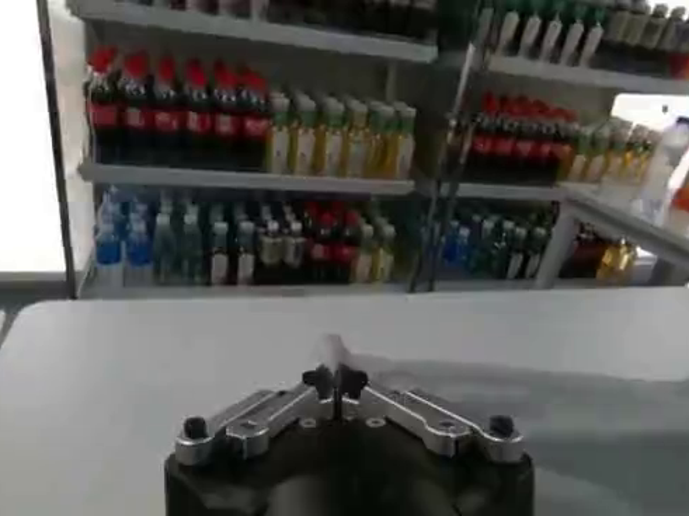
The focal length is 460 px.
Tell me the distance from the camera to the point at column 517, row 108.
[A] 8.6 ft
[B] 2.7 ft
[C] 4.8 ft
[D] 1.5 ft
C
depth of the point at column 42, row 232 relative to the point at column 416, row 324, how much more
[A] 7.3 ft
[B] 3.8 ft
B
Judging from the image, how far is the point at column 416, row 324 from the point at column 162, row 87?
[A] 6.0 ft
[B] 2.9 ft
B
Compute the depth of the point at column 162, row 87 in camera coordinates.
[A] 3.5 ft
[B] 2.3 ft
A
Measure the straight-line distance from the point at column 34, row 49 to the point at column 388, row 132.
[A] 2.4 ft
[B] 3.9 ft
B
The point at column 292, row 49 is how far from the camera?
[A] 2.5 ft
[B] 4.6 ft
[C] 15.8 ft
[D] 8.6 ft
B
Tell me the distance between the point at column 292, row 49 and the point at column 517, row 108.
[A] 2.3 ft
[B] 3.3 ft
A
What's the distance from my viewpoint to the point at column 34, row 49?
[A] 2.3 ft
[B] 4.7 ft
B
